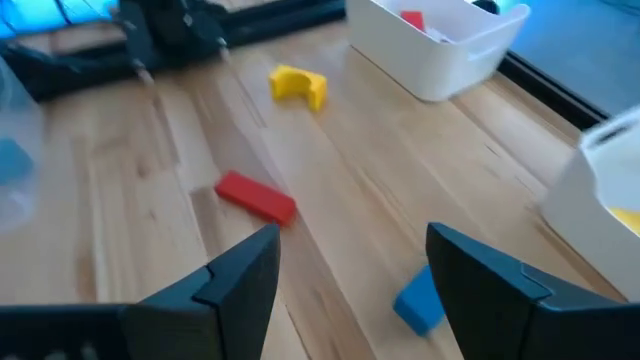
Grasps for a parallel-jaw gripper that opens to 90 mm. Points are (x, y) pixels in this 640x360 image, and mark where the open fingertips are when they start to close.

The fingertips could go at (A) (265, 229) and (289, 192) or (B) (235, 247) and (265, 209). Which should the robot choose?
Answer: A

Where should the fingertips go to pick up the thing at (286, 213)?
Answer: [[241, 219], [270, 182]]

